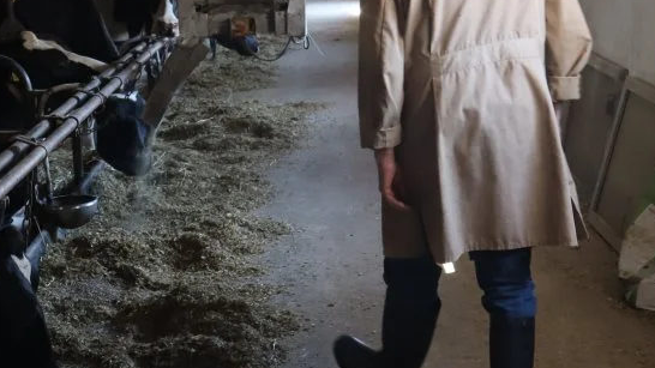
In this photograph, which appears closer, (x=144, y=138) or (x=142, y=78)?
(x=144, y=138)

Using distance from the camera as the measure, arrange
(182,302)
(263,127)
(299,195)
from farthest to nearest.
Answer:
(263,127)
(299,195)
(182,302)

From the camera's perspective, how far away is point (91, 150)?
26.6 feet

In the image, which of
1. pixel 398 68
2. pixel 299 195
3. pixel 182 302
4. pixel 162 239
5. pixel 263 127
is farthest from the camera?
pixel 263 127

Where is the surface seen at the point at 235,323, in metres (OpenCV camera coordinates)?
(-0.35, 0.53, 4.69)

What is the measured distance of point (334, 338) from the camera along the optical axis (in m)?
4.67

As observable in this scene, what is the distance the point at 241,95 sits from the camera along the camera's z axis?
10701 millimetres

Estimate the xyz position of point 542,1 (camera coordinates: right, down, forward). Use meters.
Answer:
(0.59, -0.50, 3.56)

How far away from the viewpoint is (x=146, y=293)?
5.15 meters

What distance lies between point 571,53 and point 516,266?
0.62m

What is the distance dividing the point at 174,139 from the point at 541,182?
542 cm

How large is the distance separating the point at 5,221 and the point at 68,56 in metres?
2.64

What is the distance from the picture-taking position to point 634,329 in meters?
4.77

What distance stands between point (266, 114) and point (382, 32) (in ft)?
19.9

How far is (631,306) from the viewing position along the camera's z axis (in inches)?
198

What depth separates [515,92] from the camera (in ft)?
11.5

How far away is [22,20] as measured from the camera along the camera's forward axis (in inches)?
289

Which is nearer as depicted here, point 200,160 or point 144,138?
point 144,138

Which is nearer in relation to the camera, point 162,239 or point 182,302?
point 182,302

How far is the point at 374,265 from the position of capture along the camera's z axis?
18.4 ft

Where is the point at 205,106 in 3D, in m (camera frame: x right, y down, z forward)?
(-0.98, -0.63, 10.00)

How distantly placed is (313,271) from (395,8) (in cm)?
226

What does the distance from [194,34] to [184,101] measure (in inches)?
110
